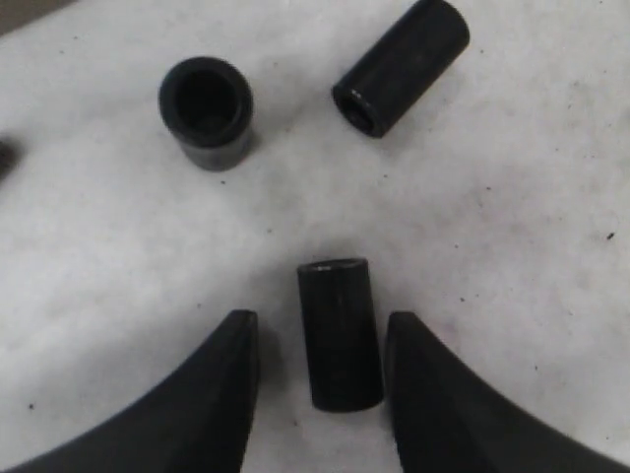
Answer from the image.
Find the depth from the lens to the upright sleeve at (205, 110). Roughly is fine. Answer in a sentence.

The estimated depth of the upright sleeve at (205, 110) from the camera is 11 cm.

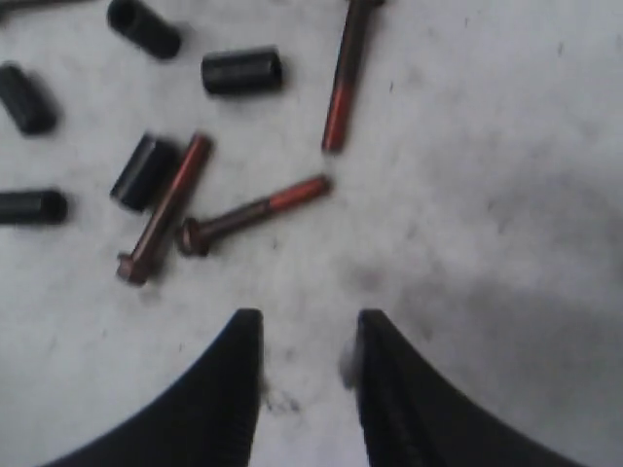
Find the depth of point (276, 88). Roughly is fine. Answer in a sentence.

The estimated depth of point (276, 88) from the camera is 22 cm.

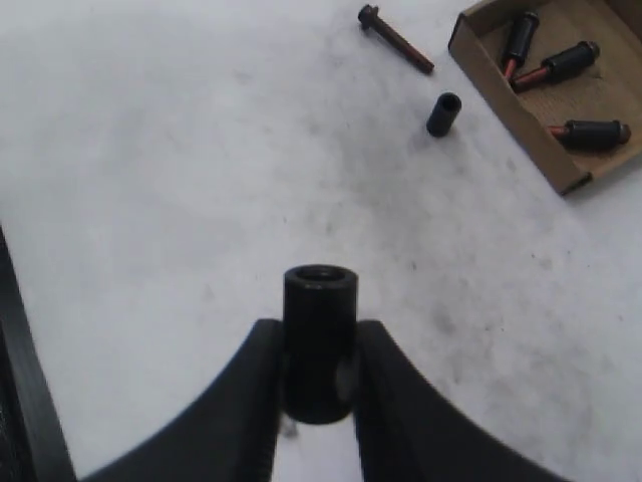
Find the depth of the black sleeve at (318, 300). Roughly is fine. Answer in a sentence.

The estimated depth of the black sleeve at (318, 300) from the camera is 11 cm.

